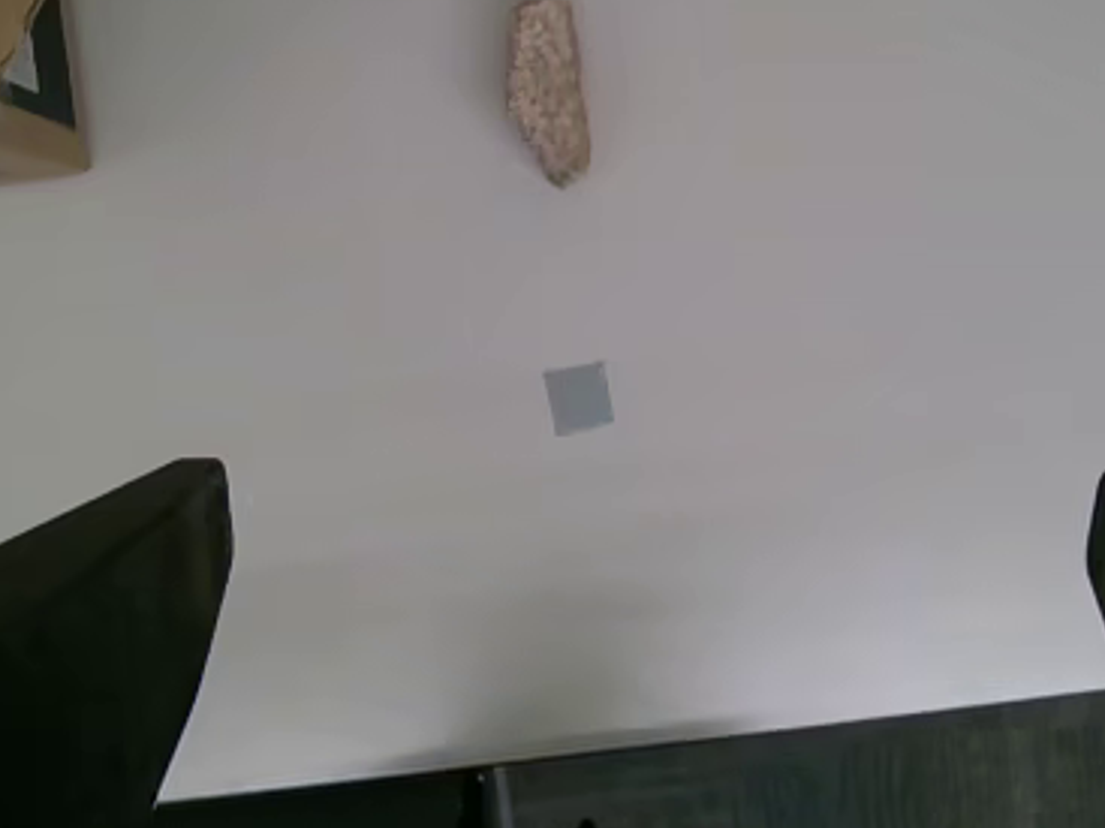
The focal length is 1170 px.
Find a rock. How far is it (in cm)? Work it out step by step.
Position in the image: (546, 55)
Edge pixels: (534, 1), (558, 186)
Span in pixels = sqrt((558 - 534)**2 + (186 - 1)**2) = 187 px
True span ~ 6.8 cm
Depth = focal length * true span / span in pixels = 1170 * 6.8 / 187 = 42.5 cm
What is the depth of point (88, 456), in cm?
44.9
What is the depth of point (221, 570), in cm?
10.7
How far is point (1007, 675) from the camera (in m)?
0.46
